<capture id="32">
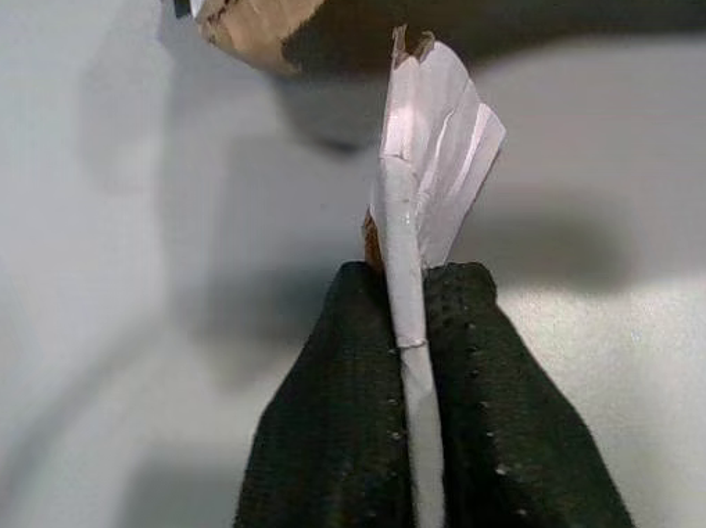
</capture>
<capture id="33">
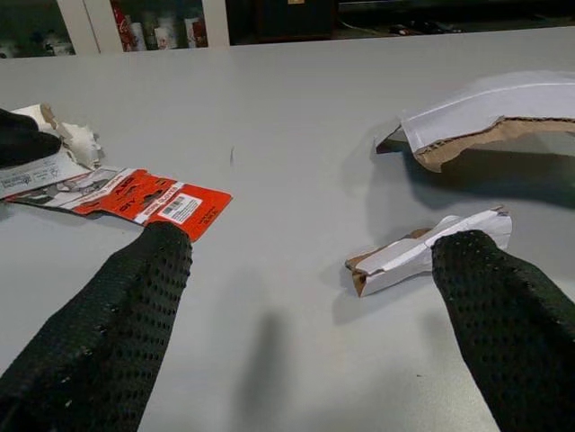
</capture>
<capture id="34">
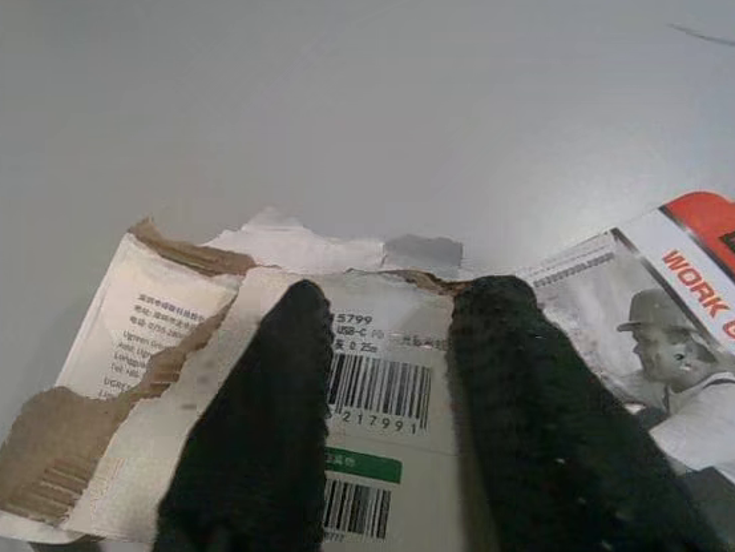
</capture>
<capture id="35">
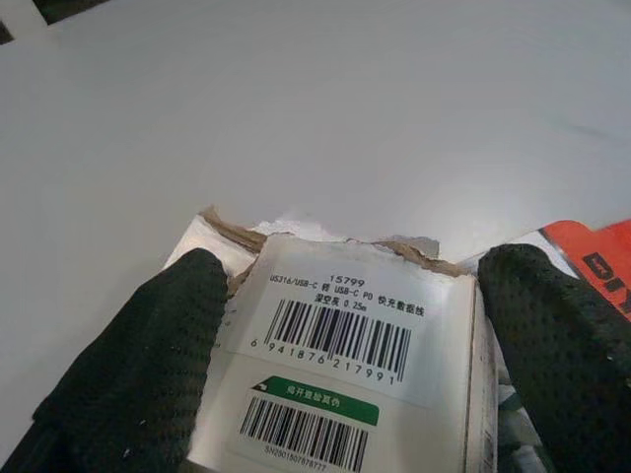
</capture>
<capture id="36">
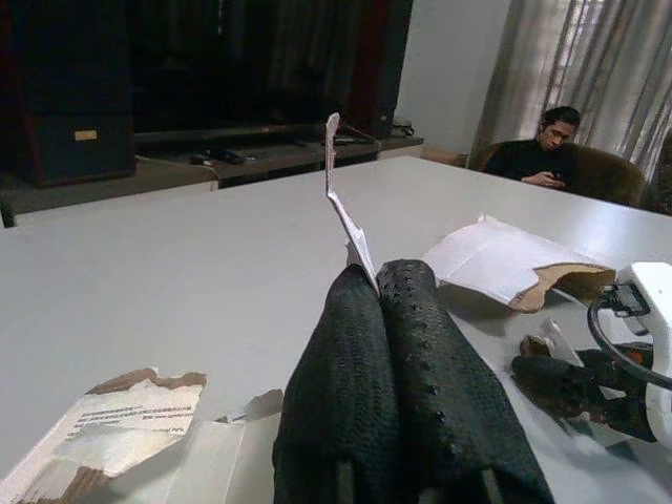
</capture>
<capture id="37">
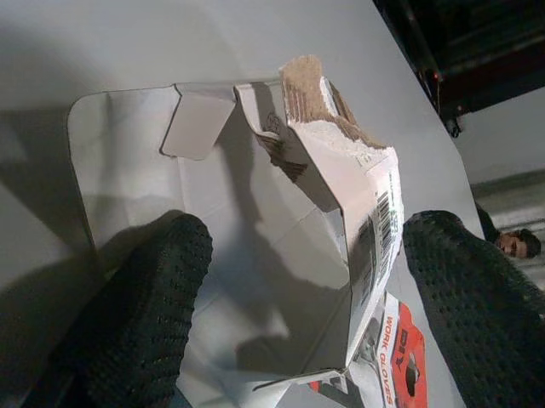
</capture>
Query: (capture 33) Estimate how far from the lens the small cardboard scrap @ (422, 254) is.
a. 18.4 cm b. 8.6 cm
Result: a. 18.4 cm
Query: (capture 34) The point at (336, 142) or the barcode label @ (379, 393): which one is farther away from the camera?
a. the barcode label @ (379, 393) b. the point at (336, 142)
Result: b. the point at (336, 142)
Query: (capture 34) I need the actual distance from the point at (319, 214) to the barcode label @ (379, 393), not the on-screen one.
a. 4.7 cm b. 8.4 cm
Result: b. 8.4 cm
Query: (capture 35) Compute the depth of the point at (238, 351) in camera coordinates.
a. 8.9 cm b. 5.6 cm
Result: a. 8.9 cm
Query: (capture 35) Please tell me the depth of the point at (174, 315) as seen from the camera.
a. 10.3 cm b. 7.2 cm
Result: b. 7.2 cm
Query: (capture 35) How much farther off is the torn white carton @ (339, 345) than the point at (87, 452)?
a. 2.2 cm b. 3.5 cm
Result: b. 3.5 cm
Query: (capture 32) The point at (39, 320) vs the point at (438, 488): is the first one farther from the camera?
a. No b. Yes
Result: b. Yes
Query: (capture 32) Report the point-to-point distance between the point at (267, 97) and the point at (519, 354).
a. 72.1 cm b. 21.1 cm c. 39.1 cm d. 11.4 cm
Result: d. 11.4 cm
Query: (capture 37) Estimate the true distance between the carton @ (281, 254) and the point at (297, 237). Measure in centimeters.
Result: 1.2 cm.
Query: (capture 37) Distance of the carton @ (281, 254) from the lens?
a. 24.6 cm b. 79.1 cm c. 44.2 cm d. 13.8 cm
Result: d. 13.8 cm
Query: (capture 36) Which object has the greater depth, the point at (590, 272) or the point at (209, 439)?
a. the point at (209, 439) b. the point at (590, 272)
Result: b. the point at (590, 272)
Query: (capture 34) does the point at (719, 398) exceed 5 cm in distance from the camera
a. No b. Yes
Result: b. Yes
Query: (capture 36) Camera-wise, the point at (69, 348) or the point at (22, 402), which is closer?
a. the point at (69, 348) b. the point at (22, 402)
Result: b. the point at (22, 402)
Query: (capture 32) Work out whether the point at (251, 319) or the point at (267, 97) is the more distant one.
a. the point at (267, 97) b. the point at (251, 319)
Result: a. the point at (267, 97)
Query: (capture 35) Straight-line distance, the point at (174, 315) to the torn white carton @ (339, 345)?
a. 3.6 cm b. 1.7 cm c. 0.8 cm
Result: a. 3.6 cm
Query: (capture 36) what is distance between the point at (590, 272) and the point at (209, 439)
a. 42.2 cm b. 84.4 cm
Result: a. 42.2 cm
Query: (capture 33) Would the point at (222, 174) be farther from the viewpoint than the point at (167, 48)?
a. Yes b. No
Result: b. No
